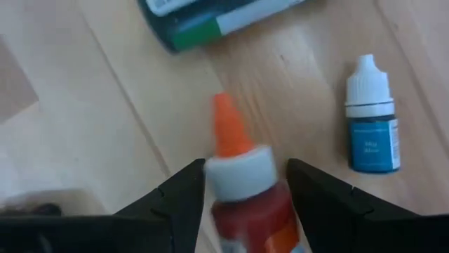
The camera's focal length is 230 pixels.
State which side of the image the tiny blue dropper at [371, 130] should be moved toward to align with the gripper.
Left.
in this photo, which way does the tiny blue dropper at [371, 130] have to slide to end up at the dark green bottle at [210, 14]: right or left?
Left.
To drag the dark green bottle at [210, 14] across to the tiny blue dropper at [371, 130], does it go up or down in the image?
Down.
